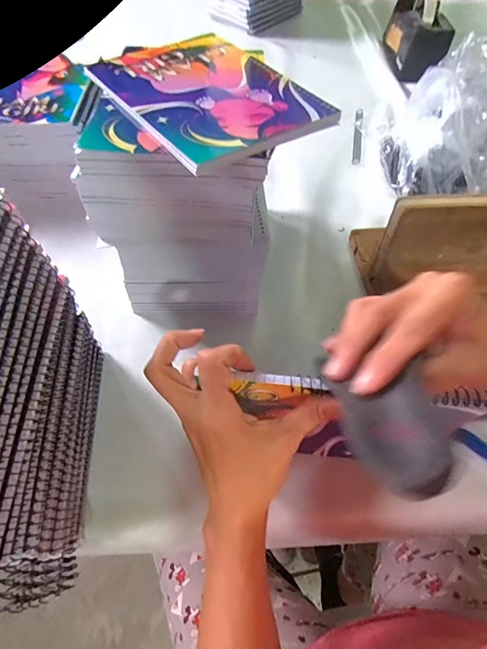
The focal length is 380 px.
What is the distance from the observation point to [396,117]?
2.134 feet

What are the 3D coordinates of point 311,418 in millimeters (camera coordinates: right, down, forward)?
(44, 61, 248)

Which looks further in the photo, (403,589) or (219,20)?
(219,20)

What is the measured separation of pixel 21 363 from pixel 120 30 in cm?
90.3

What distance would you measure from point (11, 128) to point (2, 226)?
1.109 feet

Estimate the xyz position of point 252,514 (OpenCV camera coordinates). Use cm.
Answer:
(0.6, 12.1, 24.4)

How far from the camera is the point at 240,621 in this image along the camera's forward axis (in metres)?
0.233

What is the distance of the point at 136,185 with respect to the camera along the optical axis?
31.4 cm

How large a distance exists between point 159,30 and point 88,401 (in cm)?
88.1

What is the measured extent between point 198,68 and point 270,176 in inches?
9.56

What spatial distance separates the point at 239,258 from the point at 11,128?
1.126 feet

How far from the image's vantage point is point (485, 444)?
0.360 meters

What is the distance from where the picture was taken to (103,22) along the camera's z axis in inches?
32.82

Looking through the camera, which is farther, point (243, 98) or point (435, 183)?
point (435, 183)

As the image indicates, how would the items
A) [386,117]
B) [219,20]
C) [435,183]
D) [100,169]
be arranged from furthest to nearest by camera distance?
1. [219,20]
2. [386,117]
3. [435,183]
4. [100,169]

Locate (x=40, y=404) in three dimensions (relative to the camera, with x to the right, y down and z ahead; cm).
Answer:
(-13.3, 5.3, 25.2)

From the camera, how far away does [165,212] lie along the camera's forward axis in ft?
1.103

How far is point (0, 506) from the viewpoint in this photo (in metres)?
0.205

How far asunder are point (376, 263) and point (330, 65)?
58.2 centimetres

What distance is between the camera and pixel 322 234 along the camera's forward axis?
20.70 inches

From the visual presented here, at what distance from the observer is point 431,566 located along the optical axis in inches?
17.77

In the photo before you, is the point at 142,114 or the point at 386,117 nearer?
the point at 142,114

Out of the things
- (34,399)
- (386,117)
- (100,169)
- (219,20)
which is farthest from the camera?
(219,20)
